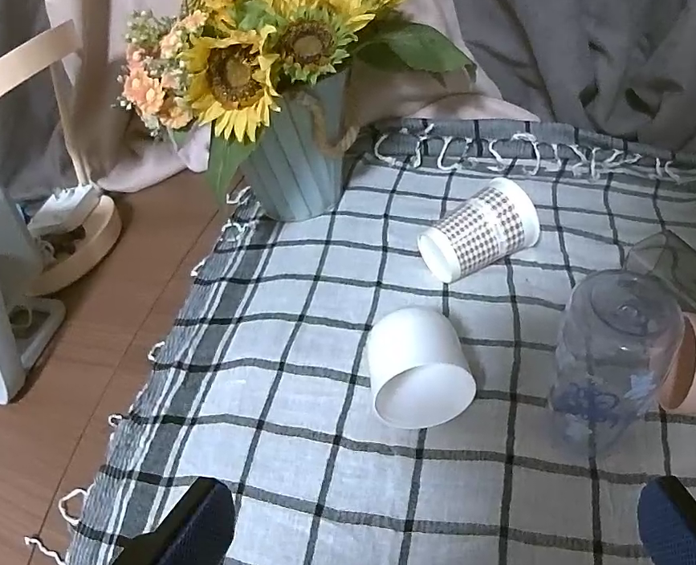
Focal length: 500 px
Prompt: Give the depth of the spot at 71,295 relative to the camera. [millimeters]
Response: 533

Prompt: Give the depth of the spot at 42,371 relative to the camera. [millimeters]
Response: 448

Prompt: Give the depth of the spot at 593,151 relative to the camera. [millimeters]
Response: 522

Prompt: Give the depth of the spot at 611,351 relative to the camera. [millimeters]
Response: 222

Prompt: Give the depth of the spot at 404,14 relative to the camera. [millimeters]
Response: 491

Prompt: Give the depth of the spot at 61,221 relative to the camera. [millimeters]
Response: 562

